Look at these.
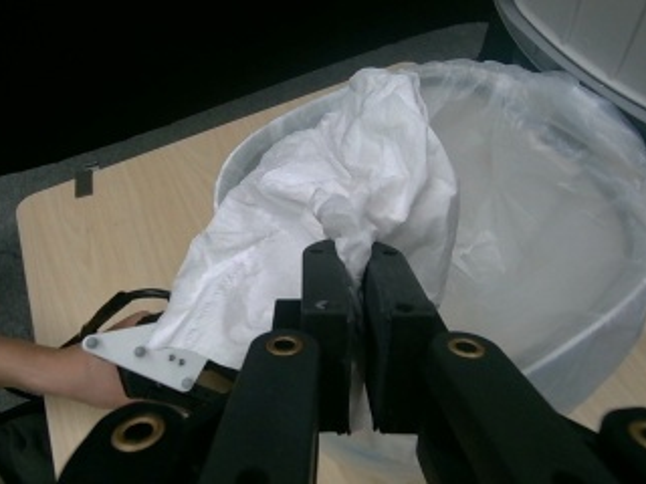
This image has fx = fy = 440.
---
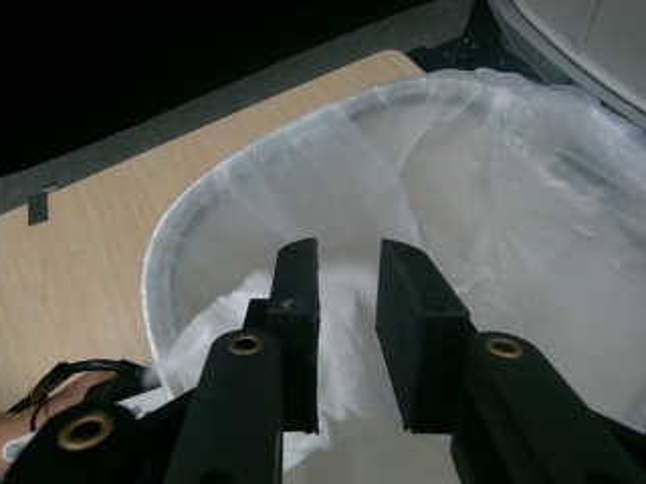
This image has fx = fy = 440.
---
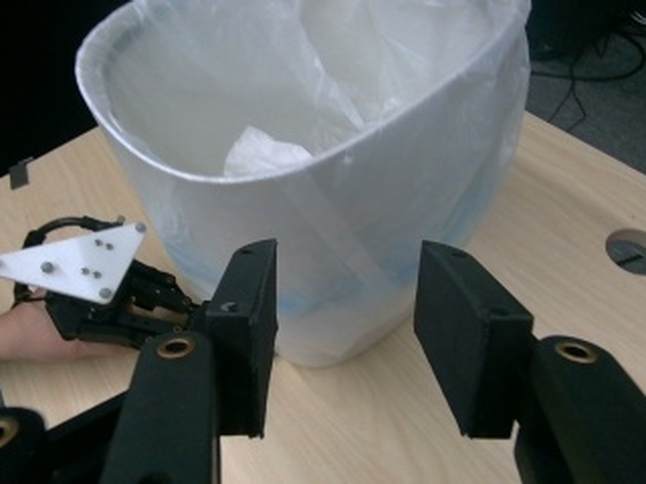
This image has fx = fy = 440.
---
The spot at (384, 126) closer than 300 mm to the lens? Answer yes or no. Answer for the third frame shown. yes
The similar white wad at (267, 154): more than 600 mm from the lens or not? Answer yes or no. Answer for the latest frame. no
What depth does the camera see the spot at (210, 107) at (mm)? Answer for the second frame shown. ~1428 mm
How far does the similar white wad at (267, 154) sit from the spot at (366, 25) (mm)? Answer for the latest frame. ~109 mm
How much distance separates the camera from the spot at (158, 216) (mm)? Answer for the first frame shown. ~522 mm
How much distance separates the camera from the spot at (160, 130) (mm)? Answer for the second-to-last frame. ~1378 mm
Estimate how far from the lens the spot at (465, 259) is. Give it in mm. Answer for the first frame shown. ~329 mm
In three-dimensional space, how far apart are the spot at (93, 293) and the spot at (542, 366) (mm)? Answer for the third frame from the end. ~443 mm
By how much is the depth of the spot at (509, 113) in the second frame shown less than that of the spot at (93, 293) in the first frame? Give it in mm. 247 mm
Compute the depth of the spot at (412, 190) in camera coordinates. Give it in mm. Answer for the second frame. ~251 mm
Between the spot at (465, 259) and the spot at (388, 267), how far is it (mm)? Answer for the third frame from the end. ~252 mm
